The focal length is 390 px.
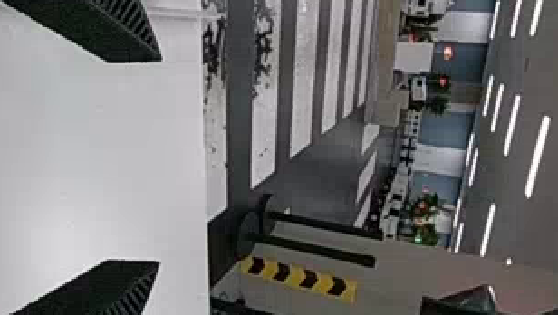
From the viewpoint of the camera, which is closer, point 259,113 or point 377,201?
point 259,113

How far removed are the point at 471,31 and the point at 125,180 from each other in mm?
14696

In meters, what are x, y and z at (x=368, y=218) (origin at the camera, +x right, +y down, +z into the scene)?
(2.122, 1.432, 9.145)

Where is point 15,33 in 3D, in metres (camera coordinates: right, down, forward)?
(-0.222, -0.105, 0.341)

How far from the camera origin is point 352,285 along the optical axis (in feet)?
8.058

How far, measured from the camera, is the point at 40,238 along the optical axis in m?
0.392

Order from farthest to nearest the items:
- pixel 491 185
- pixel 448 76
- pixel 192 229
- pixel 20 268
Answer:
pixel 448 76 > pixel 491 185 > pixel 192 229 > pixel 20 268

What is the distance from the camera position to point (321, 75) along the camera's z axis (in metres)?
3.857

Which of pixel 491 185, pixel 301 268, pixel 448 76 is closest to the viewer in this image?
pixel 301 268

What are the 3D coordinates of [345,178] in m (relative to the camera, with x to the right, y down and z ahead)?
(1.001, 0.315, 5.867)

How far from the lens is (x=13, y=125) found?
0.352 metres

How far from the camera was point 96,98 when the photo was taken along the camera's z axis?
430mm

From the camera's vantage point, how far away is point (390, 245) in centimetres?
296.3

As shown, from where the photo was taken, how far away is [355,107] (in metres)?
5.806

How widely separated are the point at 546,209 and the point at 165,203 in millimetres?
5632

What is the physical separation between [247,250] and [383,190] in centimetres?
816.6

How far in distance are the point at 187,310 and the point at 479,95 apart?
14.490 meters

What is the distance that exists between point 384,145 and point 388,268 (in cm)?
813.2

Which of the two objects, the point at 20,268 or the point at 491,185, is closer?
the point at 20,268

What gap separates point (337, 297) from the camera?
2.467 metres

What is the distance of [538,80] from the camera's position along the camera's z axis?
20.273 ft

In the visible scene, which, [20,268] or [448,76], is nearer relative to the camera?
[20,268]

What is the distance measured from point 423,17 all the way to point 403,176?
5246mm
